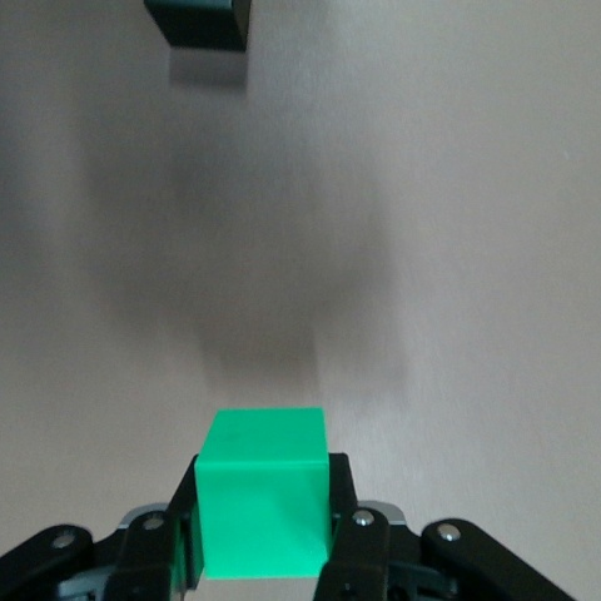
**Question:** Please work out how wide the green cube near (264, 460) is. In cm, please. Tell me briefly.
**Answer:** My estimate is 3.2 cm.

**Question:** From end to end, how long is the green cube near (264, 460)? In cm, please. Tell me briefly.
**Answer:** My estimate is 4.6 cm.

